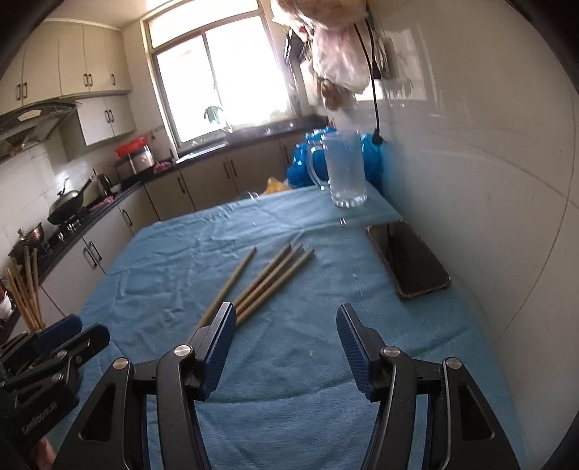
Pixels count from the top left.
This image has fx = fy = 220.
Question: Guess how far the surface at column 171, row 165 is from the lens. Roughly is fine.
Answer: approx. 1.43 meters

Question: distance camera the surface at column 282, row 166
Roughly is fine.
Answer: approx. 1.41 meters

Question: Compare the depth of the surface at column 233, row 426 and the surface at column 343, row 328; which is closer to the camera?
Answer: the surface at column 343, row 328

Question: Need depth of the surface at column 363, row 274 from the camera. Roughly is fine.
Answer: approx. 0.28 meters

